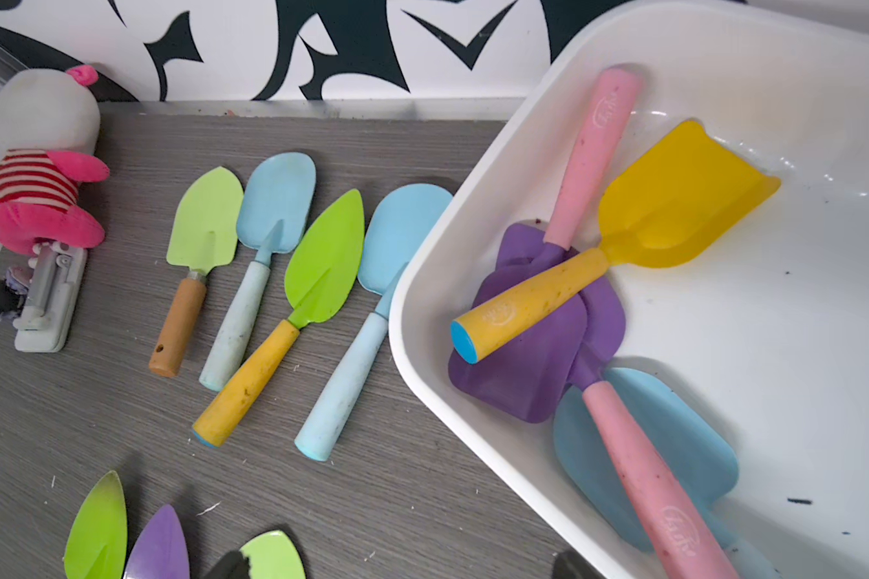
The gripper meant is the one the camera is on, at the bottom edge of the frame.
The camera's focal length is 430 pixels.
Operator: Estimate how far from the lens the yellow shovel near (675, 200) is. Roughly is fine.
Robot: 25 cm
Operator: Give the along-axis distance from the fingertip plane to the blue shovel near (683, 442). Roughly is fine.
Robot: 12 cm
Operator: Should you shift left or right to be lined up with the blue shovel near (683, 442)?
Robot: right
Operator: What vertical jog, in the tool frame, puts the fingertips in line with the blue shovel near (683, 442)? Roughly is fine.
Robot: 7 cm down
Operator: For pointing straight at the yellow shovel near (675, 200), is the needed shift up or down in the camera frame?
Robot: up
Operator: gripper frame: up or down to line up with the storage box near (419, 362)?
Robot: down
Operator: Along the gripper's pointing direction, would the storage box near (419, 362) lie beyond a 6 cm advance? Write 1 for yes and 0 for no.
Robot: 1
